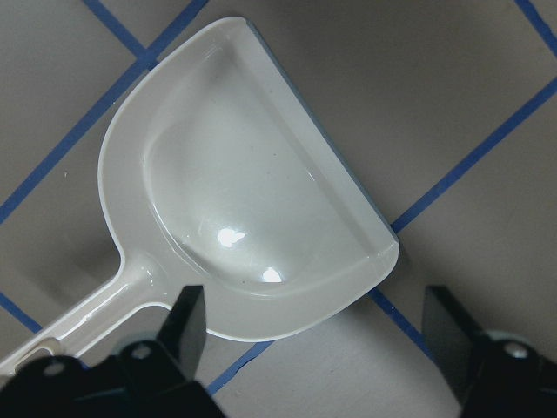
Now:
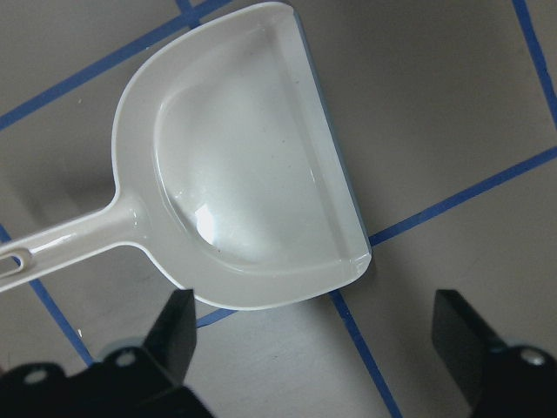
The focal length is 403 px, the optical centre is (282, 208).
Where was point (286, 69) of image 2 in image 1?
[256, 81]
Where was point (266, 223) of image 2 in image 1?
[282, 241]
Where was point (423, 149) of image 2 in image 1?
[420, 118]
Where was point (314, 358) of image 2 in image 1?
[371, 362]
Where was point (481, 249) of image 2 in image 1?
[512, 203]
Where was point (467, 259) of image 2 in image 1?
[500, 217]
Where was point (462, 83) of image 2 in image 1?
[441, 39]
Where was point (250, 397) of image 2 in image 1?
out of view
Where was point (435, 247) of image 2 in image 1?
[463, 215]
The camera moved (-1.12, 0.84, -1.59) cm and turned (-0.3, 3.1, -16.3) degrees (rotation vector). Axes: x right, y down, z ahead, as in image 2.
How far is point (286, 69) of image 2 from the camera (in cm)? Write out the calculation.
In image 1: (256, 81)
Lens distortion: small
Corrected for the turn = (256, 81) rotated by (0.3, -3.1, 16.3) degrees = (271, 73)
Parallax in x = 271 − 286 = -15 px
Pixels from centre = 271 − 282 = -11 px
Depth = (focal length × move right − pixels from centre × move ahead) ÷ parallax = (403 × (-1.12) − (-11) × (-1.59)) ÷ (-15) = (-451.36 − 17.49) ÷ (-15) = -468.85 ÷ (-15) = 31.3 cm
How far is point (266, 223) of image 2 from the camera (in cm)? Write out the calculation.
In image 1: (282, 241)
Lens distortion: small
Corrected for the turn = (282, 241) rotated by (0.3, -3.1, 16.3) degrees = (251, 235)
Parallax in x = 251 − 266 = -15 px
Pixels from centre = 251 − 282 = -31 px
Depth = (focal length × move right − pixels from centre × move ahead) ÷ parallax = (403 × (-1.12) − (-31) × (-1.59)) ÷ (-15) = (-451.36 − 49.29) ÷ (-15) = -500.65 ÷ (-15) = 33.4 cm
